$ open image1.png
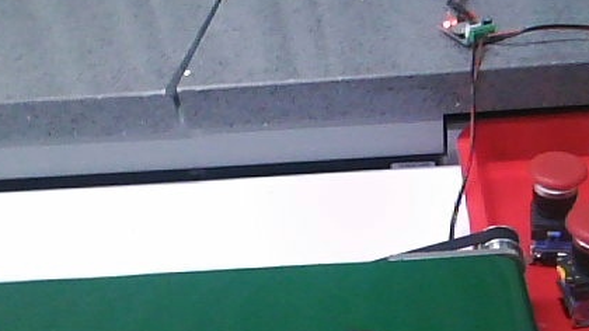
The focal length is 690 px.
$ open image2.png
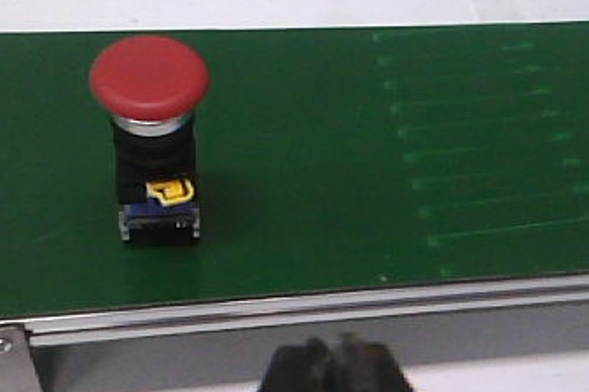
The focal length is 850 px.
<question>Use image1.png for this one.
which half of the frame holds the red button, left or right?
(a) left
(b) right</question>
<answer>b</answer>
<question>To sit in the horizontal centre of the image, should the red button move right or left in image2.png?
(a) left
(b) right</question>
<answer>b</answer>
